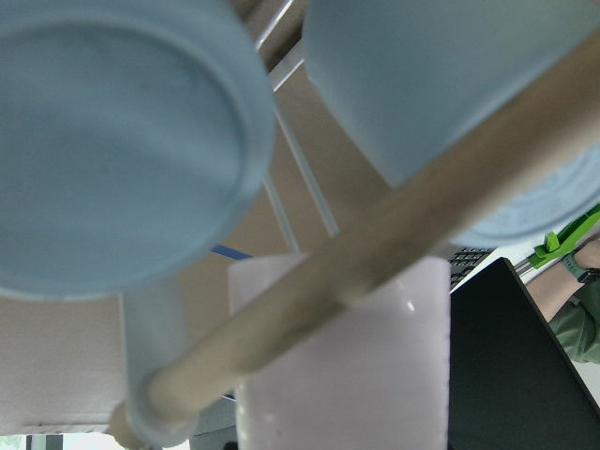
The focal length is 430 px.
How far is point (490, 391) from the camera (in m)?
0.428
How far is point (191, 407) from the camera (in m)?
0.098
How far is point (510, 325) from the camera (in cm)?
42.2
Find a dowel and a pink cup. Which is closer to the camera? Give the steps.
Dowel: pixel (376, 271), depth ≈ 7.5 cm
Pink cup: pixel (346, 376), depth ≈ 10.0 cm
Depths: 7.5 < 10.0
Answer: dowel
